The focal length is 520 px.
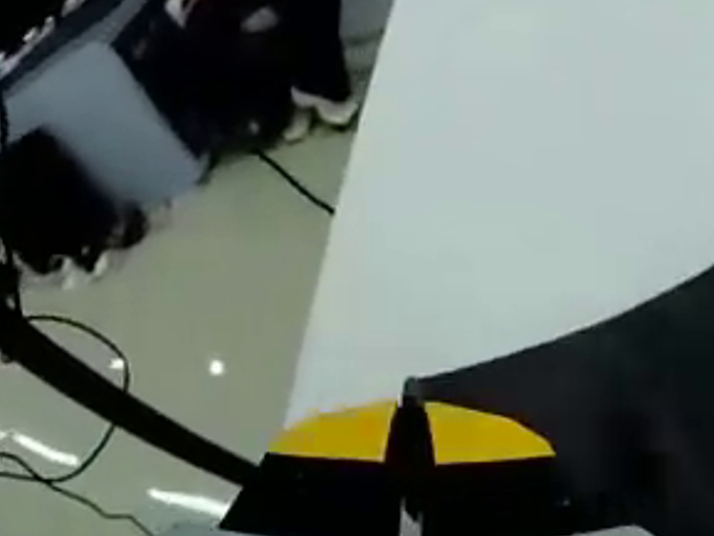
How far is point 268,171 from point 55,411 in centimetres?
115.0

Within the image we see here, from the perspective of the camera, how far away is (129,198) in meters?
1.954

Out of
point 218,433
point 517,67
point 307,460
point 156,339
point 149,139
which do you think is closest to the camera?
point 307,460

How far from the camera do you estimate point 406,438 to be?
10.2 centimetres

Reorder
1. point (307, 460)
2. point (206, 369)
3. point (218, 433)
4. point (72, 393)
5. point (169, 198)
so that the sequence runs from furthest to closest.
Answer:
point (169, 198)
point (206, 369)
point (218, 433)
point (72, 393)
point (307, 460)

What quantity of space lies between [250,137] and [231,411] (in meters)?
1.067

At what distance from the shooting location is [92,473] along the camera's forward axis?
4.337 feet

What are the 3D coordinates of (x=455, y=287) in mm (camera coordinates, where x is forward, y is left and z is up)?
(219, -41, -9)

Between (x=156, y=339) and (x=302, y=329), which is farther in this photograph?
(x=156, y=339)

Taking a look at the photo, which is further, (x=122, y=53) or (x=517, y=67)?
(x=122, y=53)

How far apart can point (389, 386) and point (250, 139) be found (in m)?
1.845

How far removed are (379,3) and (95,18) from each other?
1337 millimetres

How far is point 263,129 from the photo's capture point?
1.850 m

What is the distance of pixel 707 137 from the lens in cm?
19.7

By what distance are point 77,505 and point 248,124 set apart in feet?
4.693

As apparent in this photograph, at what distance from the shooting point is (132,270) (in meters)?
1.845

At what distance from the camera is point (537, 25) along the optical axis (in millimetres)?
310

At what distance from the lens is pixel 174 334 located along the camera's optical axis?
1.532m

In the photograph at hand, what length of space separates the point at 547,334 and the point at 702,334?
5.8 centimetres

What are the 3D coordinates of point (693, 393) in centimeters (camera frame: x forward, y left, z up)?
(14.3, -10.7, -4.6)

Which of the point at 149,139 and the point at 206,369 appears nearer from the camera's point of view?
the point at 206,369

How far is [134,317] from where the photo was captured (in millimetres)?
1667

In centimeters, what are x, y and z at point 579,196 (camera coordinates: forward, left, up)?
(21.5, -9.8, 3.0)
